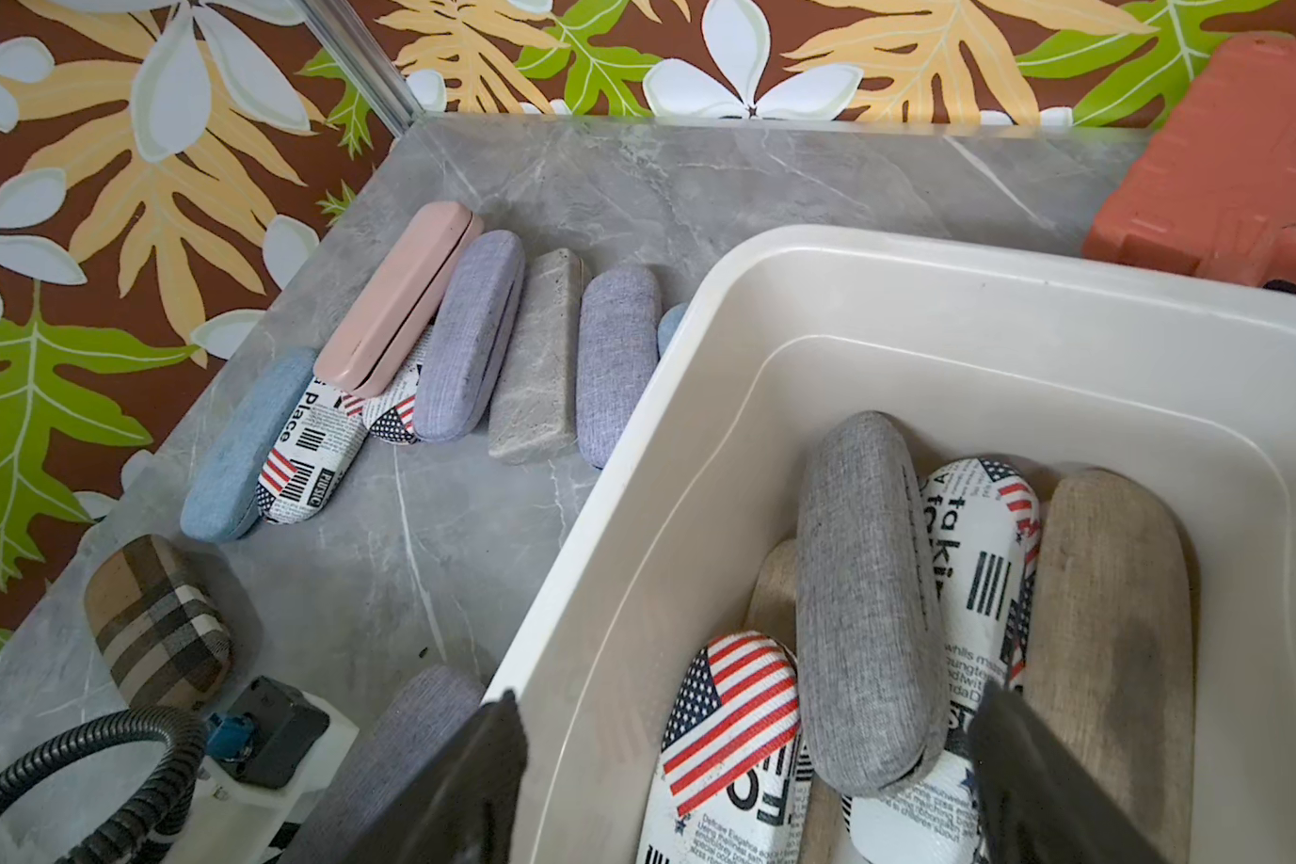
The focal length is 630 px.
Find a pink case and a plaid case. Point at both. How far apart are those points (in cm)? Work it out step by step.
Pink case: at (366, 350), depth: about 46.0 cm
Plaid case: at (152, 617), depth: about 43.3 cm
Offset in the image plane: about 21.6 cm
Depth offset = 46.0 - 43.3 = 2.7 cm
Straight-line distance = sqrt(offset in the image plane^2 + depth offset^2) = sqrt(21.6^2 + 2.7^2) = 21.8 cm
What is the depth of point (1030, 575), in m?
0.26
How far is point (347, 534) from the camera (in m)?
0.47
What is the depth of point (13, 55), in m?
0.51
